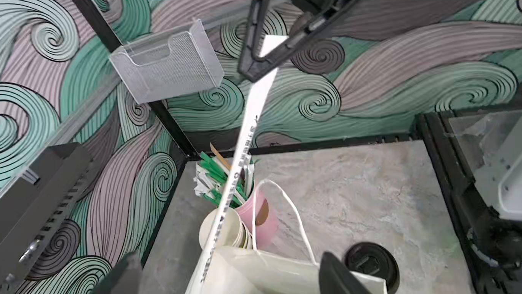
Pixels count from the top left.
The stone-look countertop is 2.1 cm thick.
[request] How much should the hand move in the plane at right angles to the fingers to point right at the straw at x=248, y=132? Reply in plain English.
[reply] Jog 1.5 centimetres right and 0.1 centimetres up.
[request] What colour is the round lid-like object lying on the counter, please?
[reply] The round lid-like object is black.
[request] By how much should the gripper move forward to bring its tips level with the straw at x=248, y=132? Reply in plain English.
[reply] Around 8.7 centimetres forward.
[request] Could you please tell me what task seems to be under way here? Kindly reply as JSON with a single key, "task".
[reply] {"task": "handling or packing items into an open white bag on a counter"}
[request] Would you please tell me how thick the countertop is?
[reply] The countertop is 2.1 cm thick.
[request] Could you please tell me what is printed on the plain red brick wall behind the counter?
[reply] The wall behind the counter isn't plain red brick; it is covered in a swirling, wave-like pattern.
